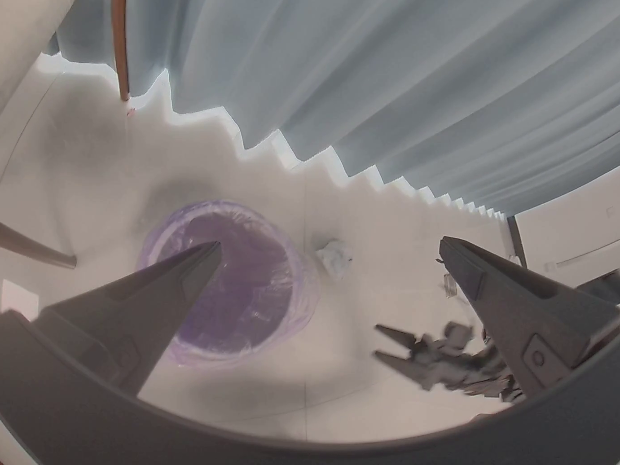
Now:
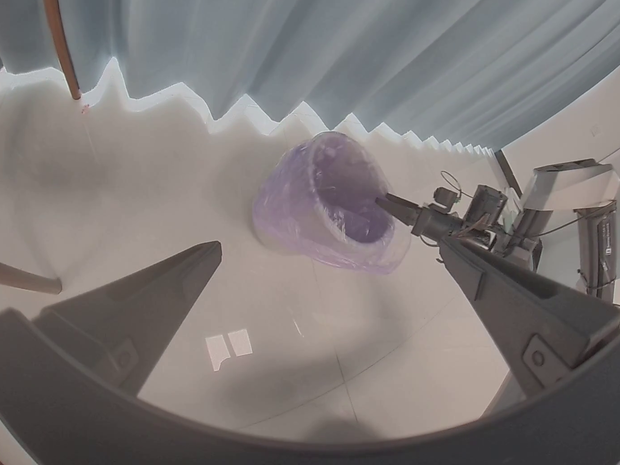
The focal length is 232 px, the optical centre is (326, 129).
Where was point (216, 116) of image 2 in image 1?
[247, 144]
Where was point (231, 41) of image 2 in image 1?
[276, 88]
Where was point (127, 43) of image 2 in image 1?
[182, 65]
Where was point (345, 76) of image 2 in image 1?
[372, 130]
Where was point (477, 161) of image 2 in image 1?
[487, 223]
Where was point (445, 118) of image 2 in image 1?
[461, 180]
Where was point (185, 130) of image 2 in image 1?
[217, 151]
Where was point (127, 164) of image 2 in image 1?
[160, 171]
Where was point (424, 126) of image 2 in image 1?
[441, 184]
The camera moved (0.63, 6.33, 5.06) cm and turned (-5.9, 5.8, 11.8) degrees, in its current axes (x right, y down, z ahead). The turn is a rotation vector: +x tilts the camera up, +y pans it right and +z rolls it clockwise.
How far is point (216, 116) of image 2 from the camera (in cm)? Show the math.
Same point in image 1: (247, 144)
Lens distortion: too large to triangulate
Estimated depth ≈ 55.4 cm
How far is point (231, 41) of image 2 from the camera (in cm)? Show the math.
Same point in image 1: (276, 88)
Lens distortion: too large to triangulate
Estimated depth ≈ 41.5 cm
